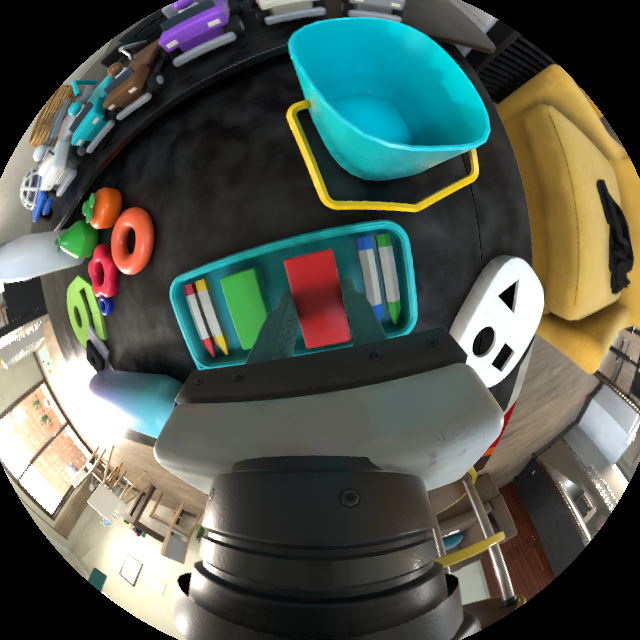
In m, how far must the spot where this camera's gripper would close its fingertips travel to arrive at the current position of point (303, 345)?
0.062

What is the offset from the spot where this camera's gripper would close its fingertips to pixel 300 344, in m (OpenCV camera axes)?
(-0.020, 0.046, 0.041)

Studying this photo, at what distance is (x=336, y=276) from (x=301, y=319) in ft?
0.152

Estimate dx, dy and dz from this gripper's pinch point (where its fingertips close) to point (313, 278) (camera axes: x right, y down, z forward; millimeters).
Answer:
(-4, -13, -19)

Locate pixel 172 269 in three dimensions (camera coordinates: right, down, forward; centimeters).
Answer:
(-18.3, -6.2, 21.2)

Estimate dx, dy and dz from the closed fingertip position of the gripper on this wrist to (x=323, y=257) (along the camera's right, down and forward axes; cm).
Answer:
(0.4, -2.9, -2.5)

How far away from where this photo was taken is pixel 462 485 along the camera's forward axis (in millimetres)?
381

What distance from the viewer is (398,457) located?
37 mm

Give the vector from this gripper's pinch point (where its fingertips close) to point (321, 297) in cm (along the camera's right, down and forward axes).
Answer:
(0.2, 0.2, -1.4)

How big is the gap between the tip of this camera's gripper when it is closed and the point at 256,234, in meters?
0.094

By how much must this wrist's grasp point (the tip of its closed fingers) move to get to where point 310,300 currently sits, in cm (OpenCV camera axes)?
(-0.7, 0.4, -1.3)

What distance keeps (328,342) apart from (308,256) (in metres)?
0.075

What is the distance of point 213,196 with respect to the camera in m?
0.183

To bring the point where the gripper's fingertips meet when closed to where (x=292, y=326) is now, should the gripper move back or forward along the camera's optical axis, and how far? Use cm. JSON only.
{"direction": "back", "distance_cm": 3.4}

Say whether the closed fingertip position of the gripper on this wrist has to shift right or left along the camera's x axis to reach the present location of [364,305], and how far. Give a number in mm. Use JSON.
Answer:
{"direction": "right", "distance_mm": 28}

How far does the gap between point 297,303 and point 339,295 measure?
35mm

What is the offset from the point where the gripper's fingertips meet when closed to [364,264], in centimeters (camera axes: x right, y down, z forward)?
(4.2, -3.2, 0.4)

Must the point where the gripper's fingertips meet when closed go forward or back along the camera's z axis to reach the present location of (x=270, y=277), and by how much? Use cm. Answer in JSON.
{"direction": "forward", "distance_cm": 2.4}

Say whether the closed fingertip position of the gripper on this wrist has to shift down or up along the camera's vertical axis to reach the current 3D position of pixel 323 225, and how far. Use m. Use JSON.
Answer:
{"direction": "up", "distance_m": 0.073}

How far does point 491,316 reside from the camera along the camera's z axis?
7.34 inches
